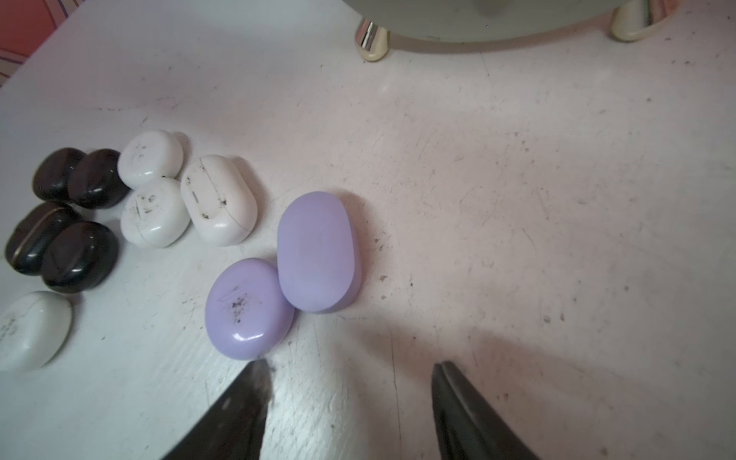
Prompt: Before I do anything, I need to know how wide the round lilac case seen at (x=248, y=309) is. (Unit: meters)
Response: Approximately 0.04 meters

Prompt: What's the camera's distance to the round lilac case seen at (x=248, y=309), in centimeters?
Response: Approximately 13 centimeters

